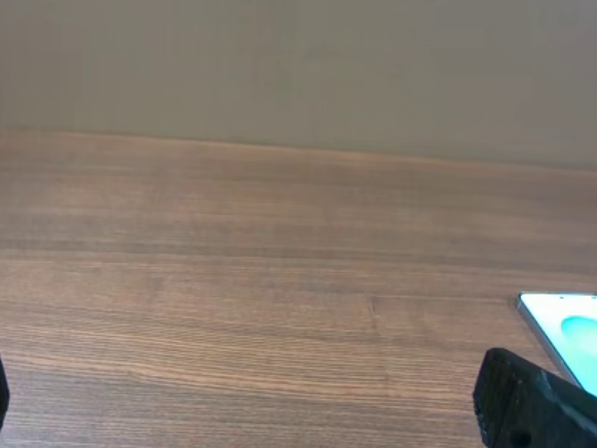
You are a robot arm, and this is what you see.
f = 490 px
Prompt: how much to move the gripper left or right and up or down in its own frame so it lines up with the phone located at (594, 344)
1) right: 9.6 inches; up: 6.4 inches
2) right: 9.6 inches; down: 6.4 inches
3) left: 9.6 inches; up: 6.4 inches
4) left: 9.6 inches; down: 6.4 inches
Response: 2

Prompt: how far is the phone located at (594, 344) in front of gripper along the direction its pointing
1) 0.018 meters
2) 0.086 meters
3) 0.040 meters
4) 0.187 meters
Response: 4

